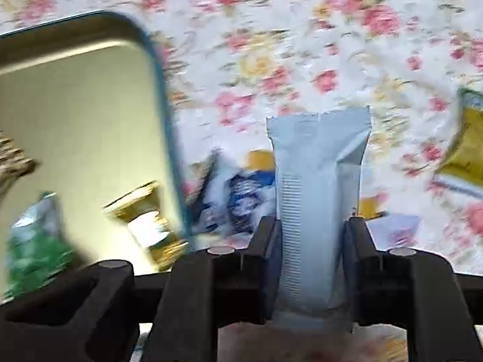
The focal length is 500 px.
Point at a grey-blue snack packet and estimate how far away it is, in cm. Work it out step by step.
Position in the image: (318, 192)
Edge pixels: (319, 114), (320, 331)
Apparent span = sqrt((320 - 319)^2 + (331 - 114)^2) = 217 px
True span: about 6.9 cm
Depth = focal length * true span / apparent span = 500 * 6.9 / 217 = 15.9 cm
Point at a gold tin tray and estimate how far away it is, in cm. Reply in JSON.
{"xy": [0, 73], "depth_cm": 30.8}
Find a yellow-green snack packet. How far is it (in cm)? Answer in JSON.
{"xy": [482, 145], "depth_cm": 30.1}
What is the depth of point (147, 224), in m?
0.283
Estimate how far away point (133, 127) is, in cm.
30.4
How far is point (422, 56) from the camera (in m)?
0.337
